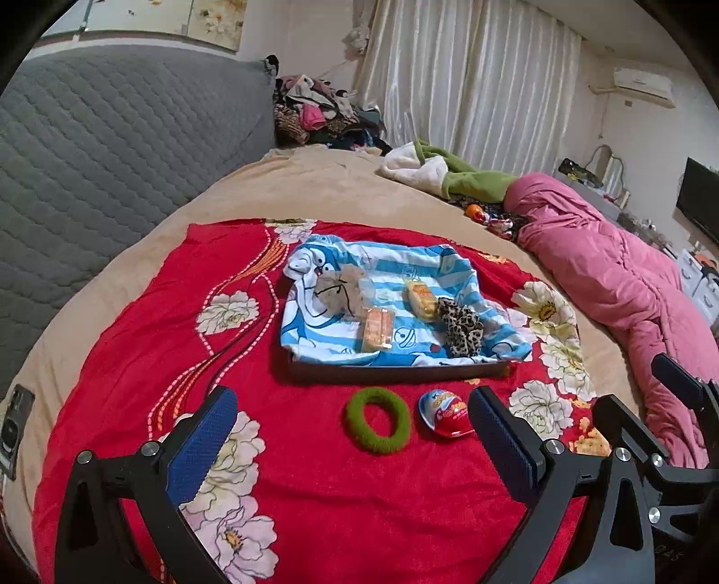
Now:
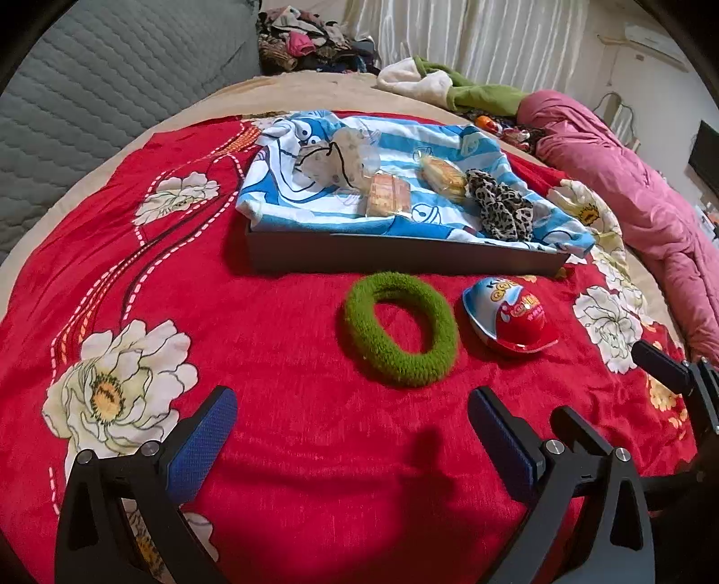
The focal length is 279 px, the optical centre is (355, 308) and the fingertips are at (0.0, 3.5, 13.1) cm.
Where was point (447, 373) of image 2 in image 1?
[403, 447]
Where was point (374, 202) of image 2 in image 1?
[367, 337]
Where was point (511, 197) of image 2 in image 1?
[467, 321]
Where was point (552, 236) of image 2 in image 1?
[498, 346]
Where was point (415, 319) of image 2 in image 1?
[388, 416]
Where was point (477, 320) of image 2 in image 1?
[424, 417]
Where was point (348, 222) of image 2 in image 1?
[350, 358]
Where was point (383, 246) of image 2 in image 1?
[372, 371]
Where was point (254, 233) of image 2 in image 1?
[294, 363]
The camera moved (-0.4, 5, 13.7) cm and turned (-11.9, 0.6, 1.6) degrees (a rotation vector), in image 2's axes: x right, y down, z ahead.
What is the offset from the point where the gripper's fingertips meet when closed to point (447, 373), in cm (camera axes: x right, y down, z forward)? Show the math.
Match in image 1: (403, 447)
Lens distortion: large, but it mostly cancels out here
With the camera's turn undone = (403, 447) rotated by (11.9, -0.6, -1.6) degrees = (399, 379)
Parallax in x = 399 - 447 = -48 px
Pixels from centre = 399 - 355 = 44 px
Depth = (focal length * move right - pixels from centre * move ahead) / parallax = (279 * (-0.4) - 44 * 13.7) / (-48) = (-111.6 - 602.8) / (-48) = -714.4 / (-48) = 14.9 cm
Right of the camera ~ 5.2 cm
Down from the camera ~ 3.7 cm
Offset = (right, down, depth) - fingertips = (5.2, 3.7, 14.9) - (0.0, 3.5, 13.1) = (5.2, 0.2, 1.8) cm
Would closing now pinch that exact spot? no
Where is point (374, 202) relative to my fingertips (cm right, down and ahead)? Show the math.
Match in image 1: (367, 337)
Lens distortion: too large to triangulate
Depth by eye ~ 21.7 cm
Right of the camera ~ 1.6 cm
Down from the camera ~ -8.7 cm
Offset = (right, down, depth) - fingertips = (1.6, -8.7, 21.7) - (0.0, 3.5, 13.1) = (1.6, -12.2, 8.6) cm
Would closing now pinch that exact spot? no
